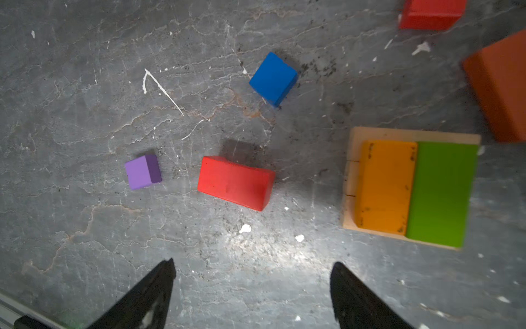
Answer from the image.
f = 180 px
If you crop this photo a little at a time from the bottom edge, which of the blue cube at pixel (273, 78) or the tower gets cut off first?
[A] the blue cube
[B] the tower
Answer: [B] the tower
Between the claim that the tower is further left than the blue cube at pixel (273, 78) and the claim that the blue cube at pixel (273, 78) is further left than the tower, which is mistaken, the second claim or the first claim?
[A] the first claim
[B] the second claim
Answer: [A] the first claim
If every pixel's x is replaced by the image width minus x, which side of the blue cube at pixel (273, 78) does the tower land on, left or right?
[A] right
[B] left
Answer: [B] left
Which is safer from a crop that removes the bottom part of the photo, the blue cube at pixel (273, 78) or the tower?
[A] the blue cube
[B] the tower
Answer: [A] the blue cube
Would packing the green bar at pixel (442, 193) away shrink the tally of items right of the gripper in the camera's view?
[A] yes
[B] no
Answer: [A] yes
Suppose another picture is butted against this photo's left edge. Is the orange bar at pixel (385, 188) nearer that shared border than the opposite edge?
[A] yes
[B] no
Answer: [B] no
